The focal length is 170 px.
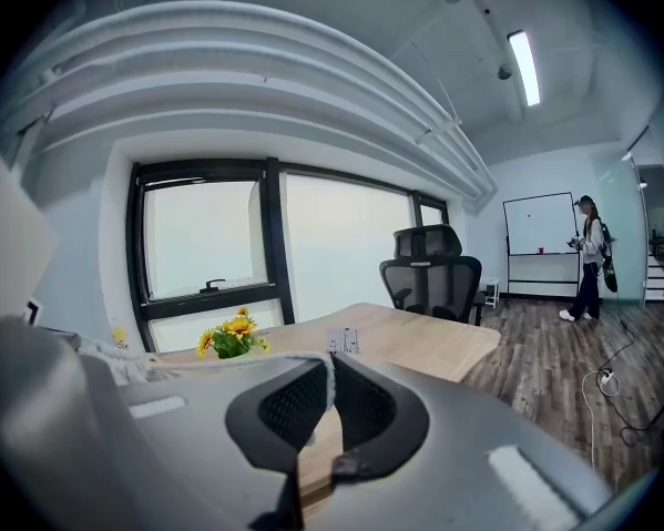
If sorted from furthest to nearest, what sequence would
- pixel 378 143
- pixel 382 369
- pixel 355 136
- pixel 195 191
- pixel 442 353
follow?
pixel 378 143
pixel 355 136
pixel 195 191
pixel 442 353
pixel 382 369

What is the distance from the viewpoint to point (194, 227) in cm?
85.5

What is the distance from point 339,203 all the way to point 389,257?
744mm

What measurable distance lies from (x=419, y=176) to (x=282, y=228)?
1.403 m

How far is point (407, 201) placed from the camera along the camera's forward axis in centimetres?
185.7

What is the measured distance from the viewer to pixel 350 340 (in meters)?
0.410

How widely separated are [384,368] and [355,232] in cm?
140.8

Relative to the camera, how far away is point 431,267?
2.347ft

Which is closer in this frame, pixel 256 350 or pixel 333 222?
pixel 256 350

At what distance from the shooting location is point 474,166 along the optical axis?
58.20 inches

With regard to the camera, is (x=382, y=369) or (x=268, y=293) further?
(x=268, y=293)

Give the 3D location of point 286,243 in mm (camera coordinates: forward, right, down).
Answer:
(1105, -307, -151)

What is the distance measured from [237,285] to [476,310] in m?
1.521

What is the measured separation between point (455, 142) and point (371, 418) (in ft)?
6.244

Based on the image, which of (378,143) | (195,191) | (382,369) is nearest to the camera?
(382,369)

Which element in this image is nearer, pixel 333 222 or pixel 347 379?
pixel 347 379

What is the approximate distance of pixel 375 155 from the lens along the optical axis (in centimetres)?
113.3

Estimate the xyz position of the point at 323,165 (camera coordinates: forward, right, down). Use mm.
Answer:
(1193, -70, -775)

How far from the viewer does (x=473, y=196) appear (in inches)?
90.22

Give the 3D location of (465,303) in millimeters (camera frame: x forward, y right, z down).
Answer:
(661, 635, 176)

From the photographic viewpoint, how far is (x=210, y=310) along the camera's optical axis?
0.871 metres

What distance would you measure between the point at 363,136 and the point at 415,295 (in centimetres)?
117.9

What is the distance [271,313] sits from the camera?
3.523 feet
